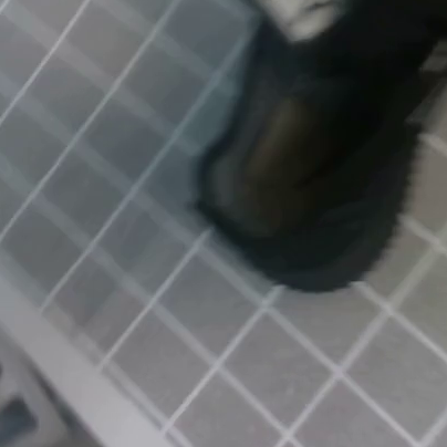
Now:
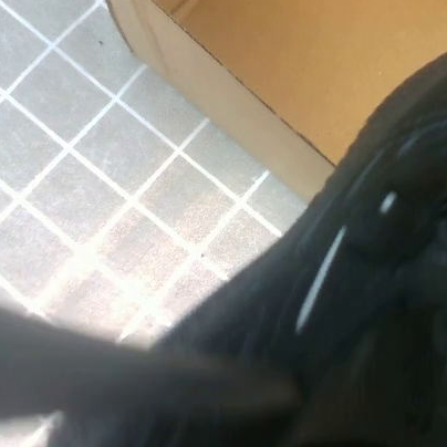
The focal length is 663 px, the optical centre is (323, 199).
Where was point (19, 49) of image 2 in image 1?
out of view
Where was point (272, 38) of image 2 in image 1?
out of view
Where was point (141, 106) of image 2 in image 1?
out of view
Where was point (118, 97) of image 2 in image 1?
out of view
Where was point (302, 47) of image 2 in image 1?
out of view
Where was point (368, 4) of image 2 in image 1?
out of view
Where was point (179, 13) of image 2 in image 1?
out of view
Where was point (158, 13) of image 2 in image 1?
out of view
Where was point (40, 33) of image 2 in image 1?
out of view
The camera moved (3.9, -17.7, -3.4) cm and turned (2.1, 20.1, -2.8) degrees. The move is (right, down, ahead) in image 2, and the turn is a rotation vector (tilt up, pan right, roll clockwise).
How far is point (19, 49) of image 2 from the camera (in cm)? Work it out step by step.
Match in image 1: out of view, so can't triangulate
Depth by eye: about 39.6 cm
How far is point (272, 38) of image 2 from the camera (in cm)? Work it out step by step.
Match in image 1: out of view, so can't triangulate
Depth by eye: about 39.7 cm
